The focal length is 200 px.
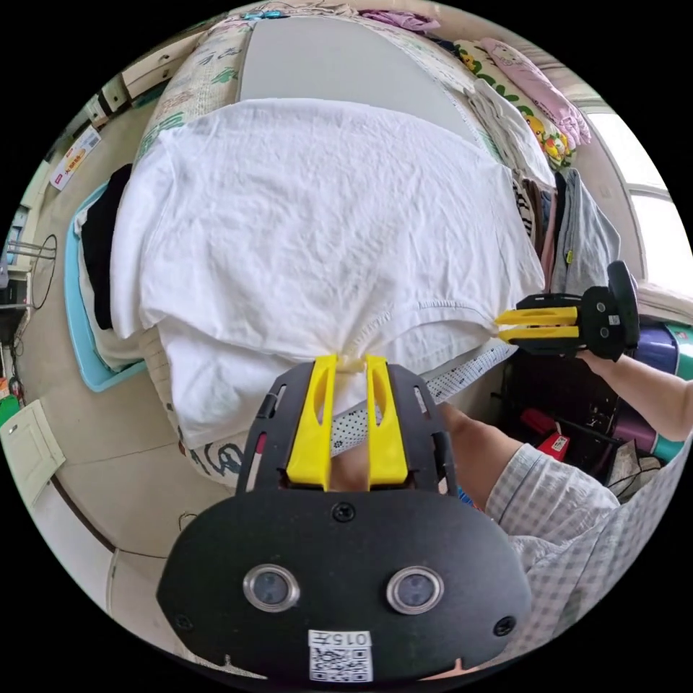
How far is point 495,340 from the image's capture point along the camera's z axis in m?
0.237

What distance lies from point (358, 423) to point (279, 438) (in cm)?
12.3

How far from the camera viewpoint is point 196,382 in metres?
0.118

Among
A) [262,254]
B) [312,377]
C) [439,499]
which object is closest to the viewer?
[439,499]

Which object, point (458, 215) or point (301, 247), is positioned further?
point (458, 215)

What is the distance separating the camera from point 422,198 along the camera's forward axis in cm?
16.4

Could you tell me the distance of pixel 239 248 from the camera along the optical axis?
0.122 meters

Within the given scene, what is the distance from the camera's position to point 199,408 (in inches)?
4.62

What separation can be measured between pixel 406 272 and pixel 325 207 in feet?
0.291

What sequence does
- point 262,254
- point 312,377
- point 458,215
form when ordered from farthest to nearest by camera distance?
1. point 458,215
2. point 262,254
3. point 312,377

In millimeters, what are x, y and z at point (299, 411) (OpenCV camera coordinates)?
(-21, 24, 83)

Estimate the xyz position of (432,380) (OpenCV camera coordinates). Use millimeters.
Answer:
(92, 30, 213)

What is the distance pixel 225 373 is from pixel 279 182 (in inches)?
6.12

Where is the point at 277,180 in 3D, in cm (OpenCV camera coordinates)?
(-5.8, -14.1, 12.3)

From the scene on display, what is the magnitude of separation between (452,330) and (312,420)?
17.4cm

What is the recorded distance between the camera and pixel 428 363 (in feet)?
0.618

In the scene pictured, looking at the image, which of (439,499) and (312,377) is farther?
(312,377)

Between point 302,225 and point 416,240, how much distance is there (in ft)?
0.342

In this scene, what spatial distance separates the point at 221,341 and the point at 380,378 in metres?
0.112

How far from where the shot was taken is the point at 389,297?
162mm

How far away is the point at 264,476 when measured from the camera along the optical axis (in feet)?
0.190

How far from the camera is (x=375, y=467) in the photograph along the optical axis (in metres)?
0.063

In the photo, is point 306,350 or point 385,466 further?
point 306,350
